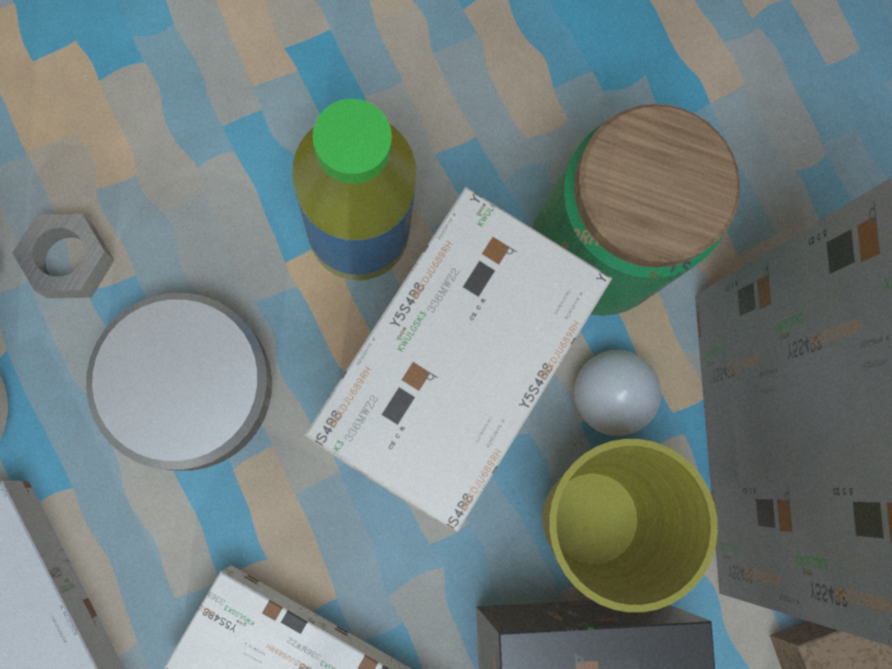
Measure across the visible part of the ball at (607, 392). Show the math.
Physical size ≈ 4.2 cm
Opposite edges: (574, 392), (660, 392)
Size in pixels = 660 - 574 = 86 px
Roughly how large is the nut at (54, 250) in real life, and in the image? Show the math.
Physical size ≈ 4.3 cm
Opposite edges: (25, 232), (102, 280)
Size in pixels = √((102 - 25)² + (280 - 232)²) = 91 px
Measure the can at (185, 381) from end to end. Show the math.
Physical size ≈ 8.6 cm
Opposite edges: (86, 381), (271, 381)
Size in pixels = 271 - 86 = 185 px
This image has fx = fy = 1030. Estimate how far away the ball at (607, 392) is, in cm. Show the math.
Depth = focal length × physical size / size in pixels = 1030 × 4.2 / 86 = 50.3 cm
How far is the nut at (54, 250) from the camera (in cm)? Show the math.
Depth = focal length × physical size / size in pixels = 1030 × 4.3 / 91 = 48.7 cm
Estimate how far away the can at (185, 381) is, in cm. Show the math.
Depth = focal length × physical size / size in pixels = 1030 × 8.6 / 185 = 47.9 cm
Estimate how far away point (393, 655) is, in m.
0.51
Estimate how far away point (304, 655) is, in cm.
46.9
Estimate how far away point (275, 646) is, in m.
0.47
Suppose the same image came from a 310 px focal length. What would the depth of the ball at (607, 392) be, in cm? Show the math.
Depth = focal length × physical size / size in pixels = 310 × 4.2 / 86 = 15.1 cm
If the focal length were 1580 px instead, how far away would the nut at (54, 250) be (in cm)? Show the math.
Depth = focal length × physical size / size in pixels = 1580 × 4.3 / 91 = 74.7 cm
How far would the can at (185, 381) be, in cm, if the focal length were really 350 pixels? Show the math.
Depth = focal length × physical size / size in pixels = 350 × 8.6 / 185 = 16.3 cm
